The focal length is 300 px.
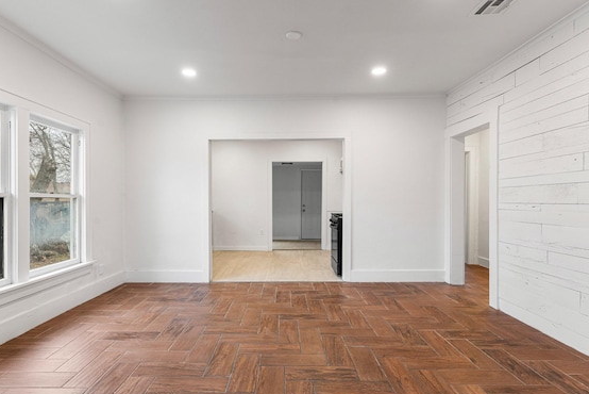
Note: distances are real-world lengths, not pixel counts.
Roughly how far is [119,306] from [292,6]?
3.12 meters

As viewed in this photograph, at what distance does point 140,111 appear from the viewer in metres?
3.86

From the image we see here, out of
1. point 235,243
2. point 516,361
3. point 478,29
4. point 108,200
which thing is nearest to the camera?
point 516,361

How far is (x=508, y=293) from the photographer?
284 cm

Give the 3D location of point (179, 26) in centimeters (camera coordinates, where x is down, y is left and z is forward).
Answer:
(-131, 89, 227)

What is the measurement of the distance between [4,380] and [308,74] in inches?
134

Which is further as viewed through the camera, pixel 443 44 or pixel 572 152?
pixel 443 44

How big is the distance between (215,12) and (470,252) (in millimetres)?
5167

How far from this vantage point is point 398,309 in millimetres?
2959

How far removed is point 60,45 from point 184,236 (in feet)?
7.76

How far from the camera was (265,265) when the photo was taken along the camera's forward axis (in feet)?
16.3

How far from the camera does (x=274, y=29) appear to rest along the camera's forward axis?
2.35 metres

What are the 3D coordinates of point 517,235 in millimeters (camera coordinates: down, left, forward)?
(348, -1978, 2736)

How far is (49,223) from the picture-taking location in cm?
276

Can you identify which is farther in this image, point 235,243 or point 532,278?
point 235,243

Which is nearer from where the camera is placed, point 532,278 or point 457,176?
point 532,278

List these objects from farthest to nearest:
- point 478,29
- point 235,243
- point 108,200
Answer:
point 235,243 > point 108,200 > point 478,29

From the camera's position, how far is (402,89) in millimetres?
3753

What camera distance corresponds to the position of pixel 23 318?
7.54 ft

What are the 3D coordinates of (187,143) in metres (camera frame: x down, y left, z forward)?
(-0.71, 1.42, 3.90)

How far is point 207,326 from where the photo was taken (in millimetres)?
2492

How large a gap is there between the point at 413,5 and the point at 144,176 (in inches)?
137

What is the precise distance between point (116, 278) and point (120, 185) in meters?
1.18
